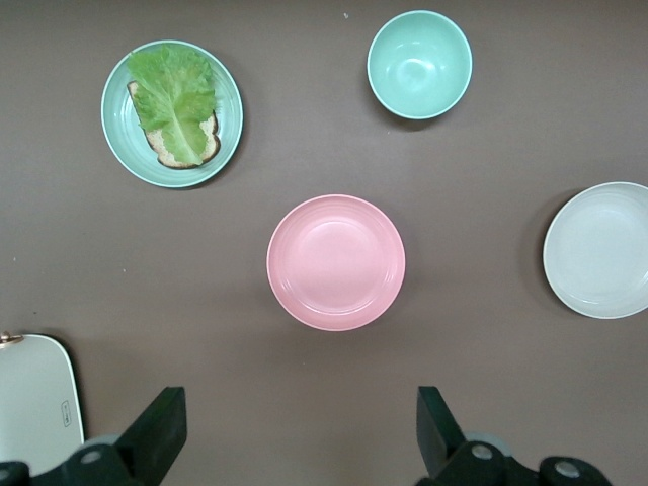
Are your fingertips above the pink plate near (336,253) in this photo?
no
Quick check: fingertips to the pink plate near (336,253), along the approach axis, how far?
approx. 42.1 centimeters
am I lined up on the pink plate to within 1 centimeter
no
